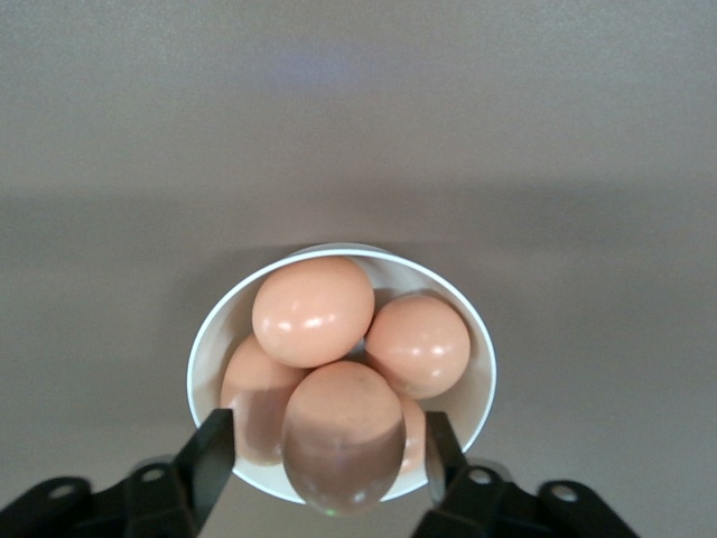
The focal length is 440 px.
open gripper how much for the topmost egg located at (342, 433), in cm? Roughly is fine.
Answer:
Somewhere near 4 cm.
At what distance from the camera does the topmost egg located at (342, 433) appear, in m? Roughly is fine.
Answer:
That's 0.14 m.
